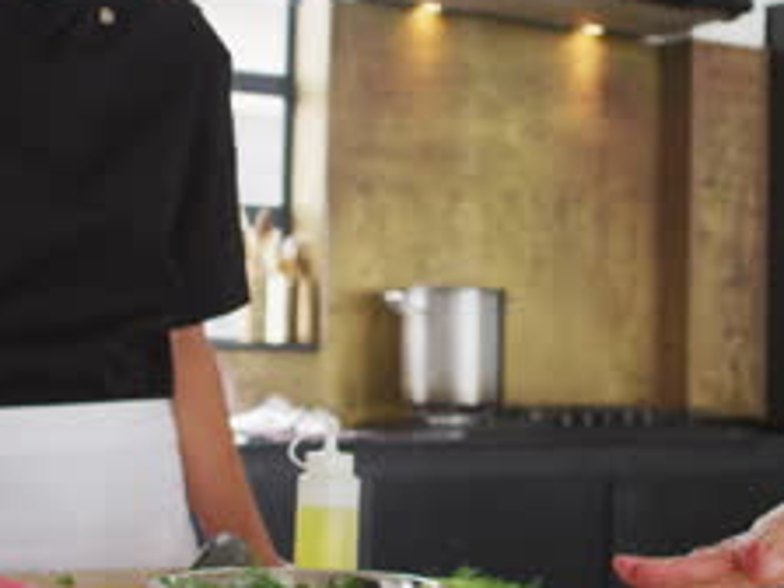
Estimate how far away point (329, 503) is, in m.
1.77
